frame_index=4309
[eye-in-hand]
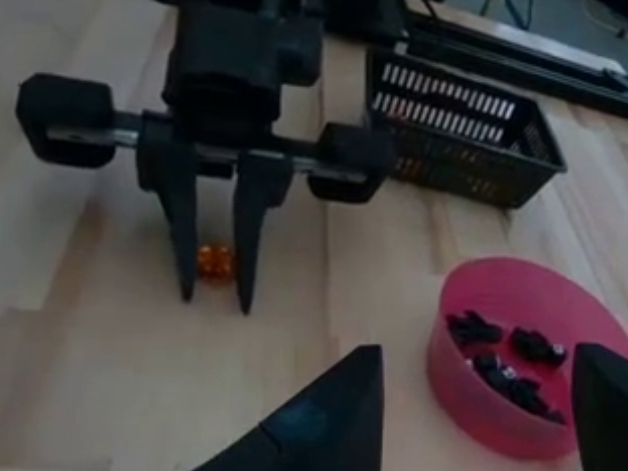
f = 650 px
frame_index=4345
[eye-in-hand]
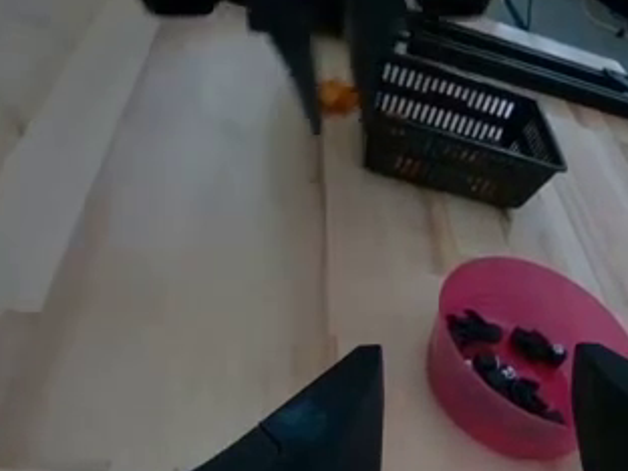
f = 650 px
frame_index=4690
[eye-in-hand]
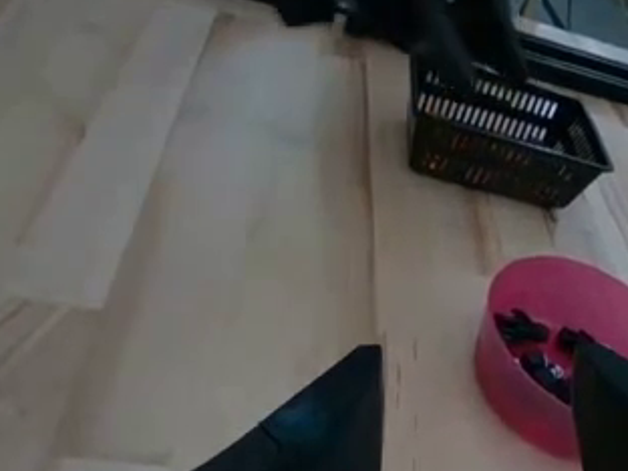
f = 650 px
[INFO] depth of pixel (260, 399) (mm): 315
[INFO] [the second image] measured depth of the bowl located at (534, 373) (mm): 370
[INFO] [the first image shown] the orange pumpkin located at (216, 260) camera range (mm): 373
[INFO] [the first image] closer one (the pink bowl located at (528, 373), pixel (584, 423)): pixel (584, 423)
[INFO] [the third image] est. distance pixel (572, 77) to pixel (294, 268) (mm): 466
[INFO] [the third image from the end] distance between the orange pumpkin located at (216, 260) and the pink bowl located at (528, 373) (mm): 189
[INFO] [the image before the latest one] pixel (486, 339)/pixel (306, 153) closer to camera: pixel (486, 339)
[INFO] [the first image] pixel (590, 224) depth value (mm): 525
